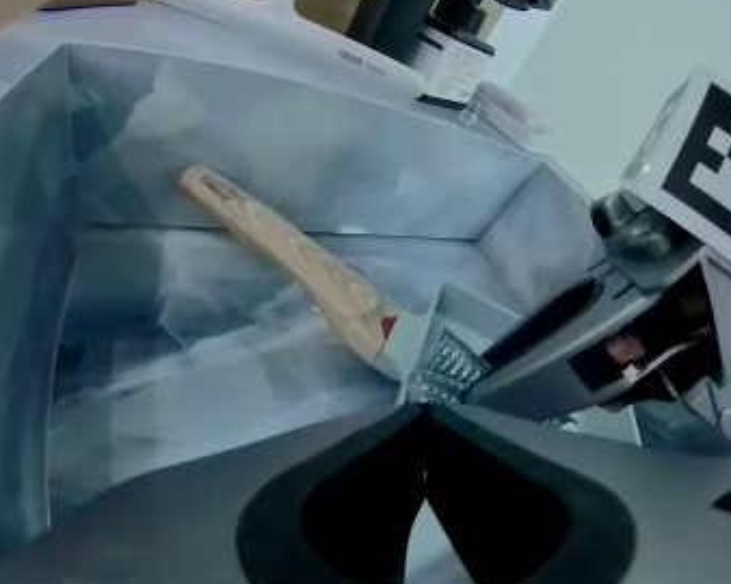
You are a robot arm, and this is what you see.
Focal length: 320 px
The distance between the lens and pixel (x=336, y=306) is 18.9 centimeters.
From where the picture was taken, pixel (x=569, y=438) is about 7.7 centimeters away.
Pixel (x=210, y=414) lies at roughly 17.1 centimeters from the camera.
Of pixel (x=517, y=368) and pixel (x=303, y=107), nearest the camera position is pixel (x=517, y=368).
